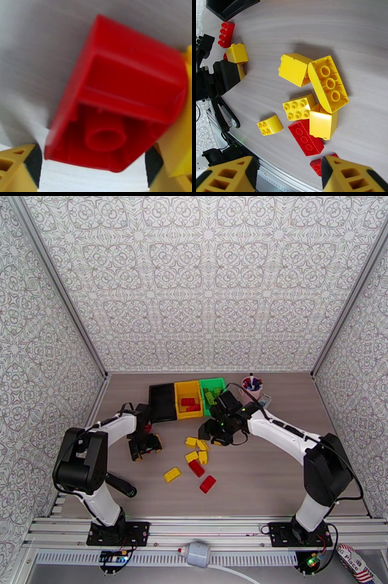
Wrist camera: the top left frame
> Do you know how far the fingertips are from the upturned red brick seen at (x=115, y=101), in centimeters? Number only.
6.3
